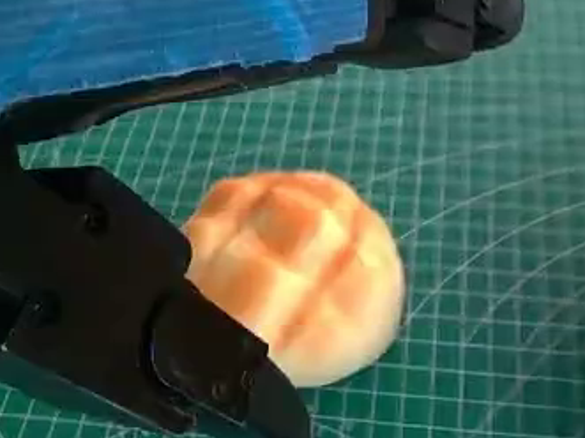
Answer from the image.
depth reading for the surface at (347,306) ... 21 centimetres
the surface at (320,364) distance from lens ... 21 centimetres
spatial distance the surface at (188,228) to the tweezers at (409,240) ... Not in the image
